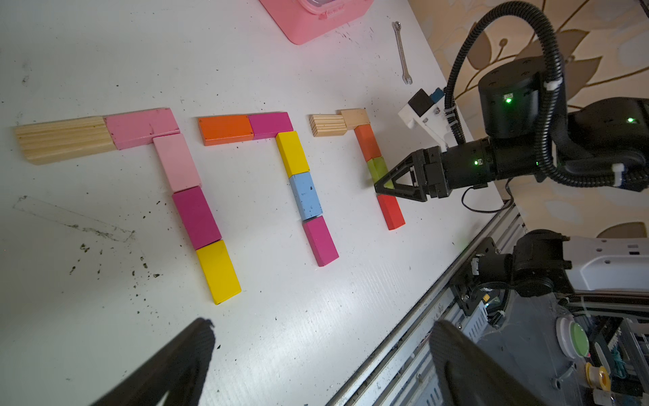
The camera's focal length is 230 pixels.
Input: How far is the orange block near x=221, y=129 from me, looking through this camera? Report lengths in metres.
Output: About 0.281 metres from the camera.
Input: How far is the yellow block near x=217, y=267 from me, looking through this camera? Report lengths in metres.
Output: About 0.241 metres from the camera.
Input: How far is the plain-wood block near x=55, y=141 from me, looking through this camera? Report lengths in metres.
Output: About 0.206 metres from the camera.
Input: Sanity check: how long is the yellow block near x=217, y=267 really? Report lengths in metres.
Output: I make the yellow block near x=217, y=267 about 0.057 metres.
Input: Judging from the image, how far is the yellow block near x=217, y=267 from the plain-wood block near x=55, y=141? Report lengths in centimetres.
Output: I get 17.9 centimetres.
